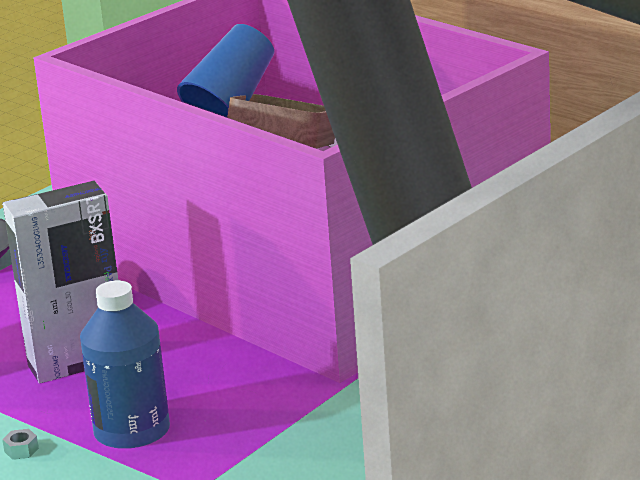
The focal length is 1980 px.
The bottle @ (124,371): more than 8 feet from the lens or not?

no

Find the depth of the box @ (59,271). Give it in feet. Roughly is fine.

6 feet or so.

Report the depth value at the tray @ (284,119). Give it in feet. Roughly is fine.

I'd estimate 6 feet.

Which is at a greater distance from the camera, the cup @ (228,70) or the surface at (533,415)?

Farther: the cup @ (228,70)

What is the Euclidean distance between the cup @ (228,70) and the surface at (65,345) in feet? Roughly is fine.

It's about 1 foot.

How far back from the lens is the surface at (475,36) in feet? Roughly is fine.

Estimated at 6 feet.

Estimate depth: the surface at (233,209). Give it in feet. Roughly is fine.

I'd say 6 feet.

